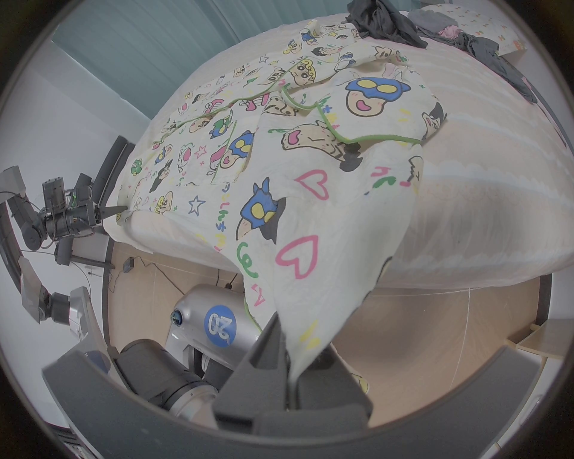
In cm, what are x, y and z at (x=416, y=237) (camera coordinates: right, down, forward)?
(8.8, 0.5, 8.6)

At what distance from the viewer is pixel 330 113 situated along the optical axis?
11.2 cm

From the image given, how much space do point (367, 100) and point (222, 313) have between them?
0.373 metres

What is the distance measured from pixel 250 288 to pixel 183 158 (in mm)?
264

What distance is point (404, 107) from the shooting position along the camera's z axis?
8.6cm

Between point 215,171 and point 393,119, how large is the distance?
20.7 cm

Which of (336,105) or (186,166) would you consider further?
(186,166)

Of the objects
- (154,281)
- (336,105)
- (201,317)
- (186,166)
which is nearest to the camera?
(336,105)

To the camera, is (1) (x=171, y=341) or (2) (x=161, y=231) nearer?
(2) (x=161, y=231)

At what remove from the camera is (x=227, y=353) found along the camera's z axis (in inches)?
9.39

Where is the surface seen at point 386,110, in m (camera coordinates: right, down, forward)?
(0.081, -0.097, 0.092)

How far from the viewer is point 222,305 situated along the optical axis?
276 millimetres

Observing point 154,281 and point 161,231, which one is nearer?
point 161,231

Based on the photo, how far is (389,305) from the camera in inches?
15.06

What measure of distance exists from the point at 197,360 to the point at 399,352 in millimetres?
595

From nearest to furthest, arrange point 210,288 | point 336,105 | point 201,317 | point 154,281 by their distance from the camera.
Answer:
point 336,105
point 201,317
point 210,288
point 154,281

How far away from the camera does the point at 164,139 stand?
30.5cm

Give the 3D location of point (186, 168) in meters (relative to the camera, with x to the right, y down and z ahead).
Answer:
(-0.165, -0.103, 0.220)

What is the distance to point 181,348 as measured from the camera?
0.305 m

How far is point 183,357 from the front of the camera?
11.75 inches

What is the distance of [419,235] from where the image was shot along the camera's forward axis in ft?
0.278

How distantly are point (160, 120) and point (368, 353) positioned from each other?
1.139 meters

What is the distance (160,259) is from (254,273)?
985 millimetres
